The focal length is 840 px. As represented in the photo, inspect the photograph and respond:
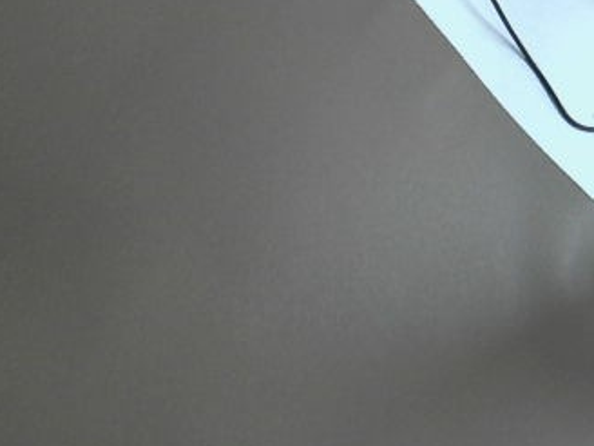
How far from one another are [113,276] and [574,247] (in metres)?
0.207

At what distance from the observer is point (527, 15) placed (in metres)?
0.554

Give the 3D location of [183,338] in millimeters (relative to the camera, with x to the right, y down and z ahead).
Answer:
(-35, 35, 263)

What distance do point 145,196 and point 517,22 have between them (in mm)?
362

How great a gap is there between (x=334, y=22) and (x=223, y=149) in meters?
0.076

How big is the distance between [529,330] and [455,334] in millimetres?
40

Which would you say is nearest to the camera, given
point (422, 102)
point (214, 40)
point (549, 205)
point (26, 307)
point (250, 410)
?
point (26, 307)

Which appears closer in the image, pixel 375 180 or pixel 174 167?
pixel 174 167

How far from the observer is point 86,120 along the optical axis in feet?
0.859

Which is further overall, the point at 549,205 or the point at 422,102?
the point at 549,205

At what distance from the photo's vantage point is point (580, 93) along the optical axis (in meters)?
0.564

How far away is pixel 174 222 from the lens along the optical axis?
27.0 cm

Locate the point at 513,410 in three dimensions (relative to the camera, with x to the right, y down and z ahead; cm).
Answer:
(8.3, 7.2, 32.6)

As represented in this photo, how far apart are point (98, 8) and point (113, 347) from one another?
0.355 ft

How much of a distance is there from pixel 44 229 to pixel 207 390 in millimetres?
69

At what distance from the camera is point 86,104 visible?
26.3cm

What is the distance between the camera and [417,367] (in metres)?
0.307

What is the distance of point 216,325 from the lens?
0.270 meters

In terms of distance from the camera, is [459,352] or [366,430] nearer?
[366,430]

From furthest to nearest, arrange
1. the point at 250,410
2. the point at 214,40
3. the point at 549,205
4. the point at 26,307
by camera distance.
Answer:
1. the point at 549,205
2. the point at 214,40
3. the point at 250,410
4. the point at 26,307

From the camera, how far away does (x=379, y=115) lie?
325 mm

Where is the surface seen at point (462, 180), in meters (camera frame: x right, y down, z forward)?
(0.067, -0.017, 0.339)

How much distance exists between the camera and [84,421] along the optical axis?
0.242m
